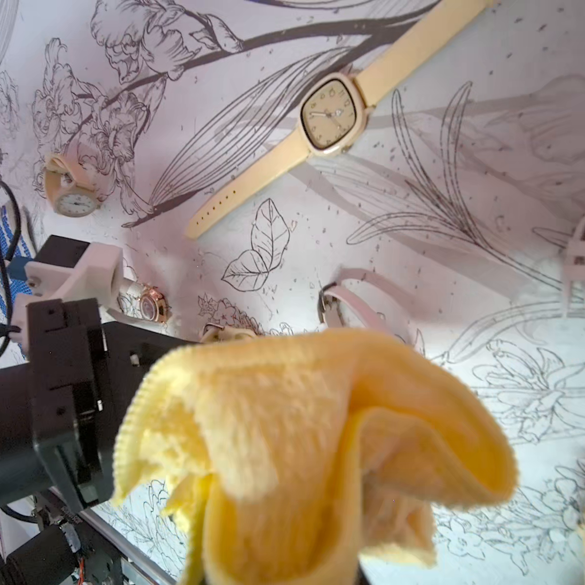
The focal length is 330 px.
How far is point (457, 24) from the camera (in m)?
0.138
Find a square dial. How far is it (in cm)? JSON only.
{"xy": [327, 112], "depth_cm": 17.1}
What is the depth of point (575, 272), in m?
0.122
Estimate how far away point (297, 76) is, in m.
0.183
